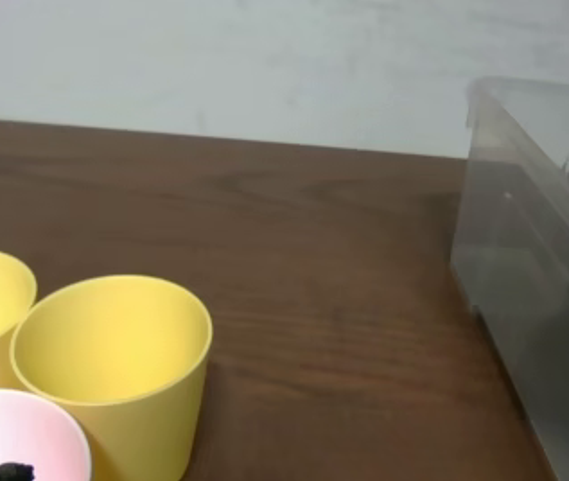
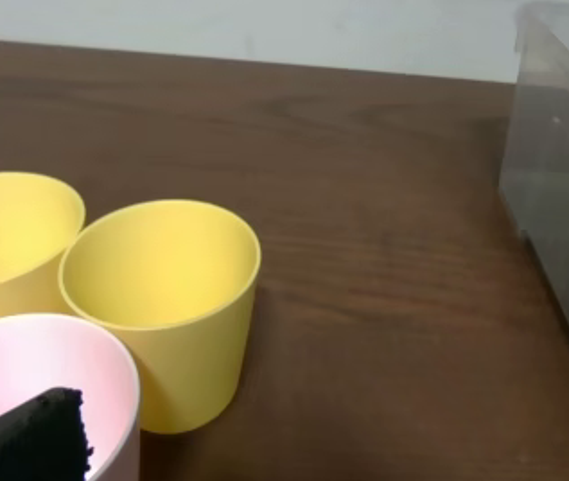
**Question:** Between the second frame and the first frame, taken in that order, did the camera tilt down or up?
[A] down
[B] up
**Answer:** B

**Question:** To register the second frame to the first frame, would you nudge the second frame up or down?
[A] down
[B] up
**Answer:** A

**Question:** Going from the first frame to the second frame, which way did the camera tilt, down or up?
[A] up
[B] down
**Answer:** B

